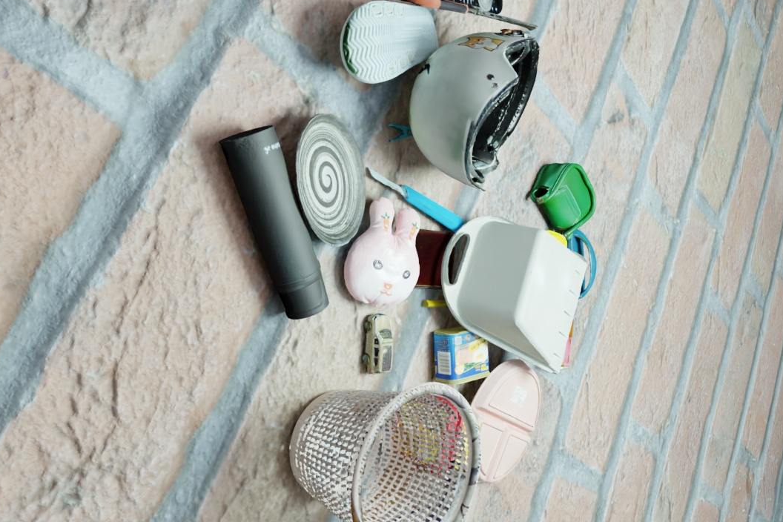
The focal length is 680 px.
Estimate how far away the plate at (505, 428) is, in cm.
121.3
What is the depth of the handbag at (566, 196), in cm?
131.8
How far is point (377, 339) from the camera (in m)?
0.997
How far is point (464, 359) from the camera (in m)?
1.103
